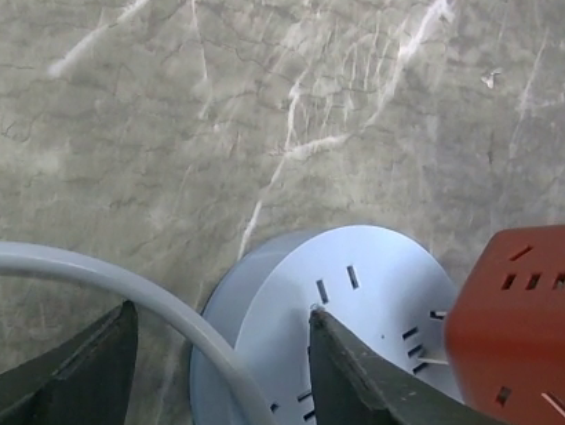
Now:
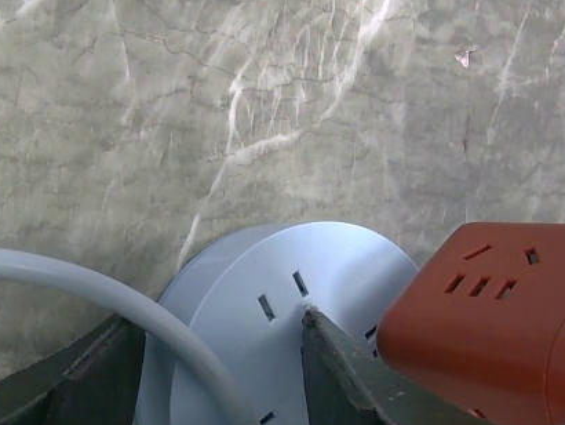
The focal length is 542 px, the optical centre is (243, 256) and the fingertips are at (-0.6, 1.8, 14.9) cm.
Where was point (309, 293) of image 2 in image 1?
[359, 286]
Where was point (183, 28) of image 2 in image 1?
[252, 39]
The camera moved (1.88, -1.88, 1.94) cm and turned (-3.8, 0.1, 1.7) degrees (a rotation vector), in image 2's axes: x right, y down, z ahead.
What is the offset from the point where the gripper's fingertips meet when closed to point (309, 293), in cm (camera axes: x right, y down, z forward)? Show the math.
Same point in image 1: (359, 286)
Lens distortion: small
Corrected for the turn = (359, 286) rotated by (3.8, -0.1, -1.7) degrees = (358, 247)
Parallax in x = 358 - 309 = 49 px
Pixels from centre = 358 - 243 = 115 px
Depth = (focal length · move right - pixels from centre · move ahead) / parallax = (542 · 1.88 - 115 · 1.94) / 49 = (1018.96 - 223.1) / 49 = 795.86 / 49 = 16.2 cm
Right of the camera = (x - centre x) · depth / focal length = (309 - 243) · 16.2 / 542 = 2.0 cm
Down from the camera = (y - centre y) · depth / focal length = (293 - 256) · 16.2 / 542 = 1.1 cm
Offset = (right, down, depth) - fingertips = (2.0, 1.1, 16.2) - (-0.6, 1.8, 14.9) = (2.6, -0.7, 1.3) cm
Is that point where the fingertips would close? maybe
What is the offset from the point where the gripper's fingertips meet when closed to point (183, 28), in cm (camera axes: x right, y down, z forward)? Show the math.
Same point in image 1: (252, 39)
Lens distortion: small
Corrected for the turn = (252, 39) rotated by (3.8, -0.1, -1.7) degrees = (244, -4)
Parallax in x = 244 - 183 = 61 px
Pixels from centre = 244 - 243 = 1 px
Depth = (focal length · move right - pixels from centre · move ahead) / parallax = (542 · 1.88 - 1 · 1.94) / 61 = (1018.96 - 1.94) / 61 = 1017.02 / 61 = 16.7 cm
Right of the camera = (x - centre x) · depth / focal length = (183 - 243) · 16.7 / 542 = -1.8 cm
Down from the camera = (y - centre y) · depth / focal length = (28 - 256) · 16.7 / 542 = -7.0 cm
Offset = (right, down, depth) - fingertips = (-1.8, -7.0, 16.7) - (-0.6, 1.8, 14.9) = (-1.2, -8.8, 1.8) cm
Is that point where the fingertips would close? no
